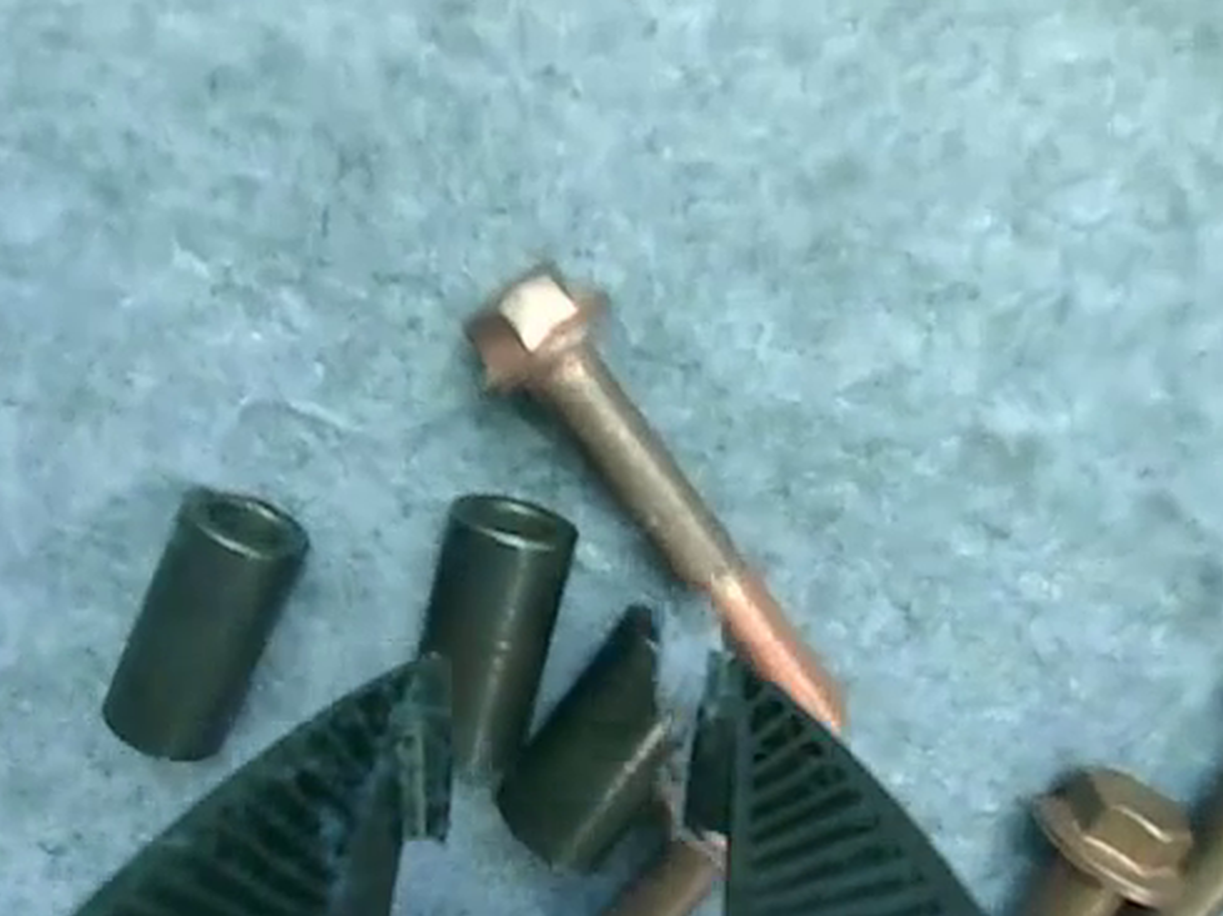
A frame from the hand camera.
* **the tilted sleeve at (x=592, y=777) tip-to-tip length:** 3.0 cm
* **the tilted sleeve at (x=592, y=777) width (real):** 1.7 cm
* **depth at the long bolt at (x=660, y=495):** 14.7 cm
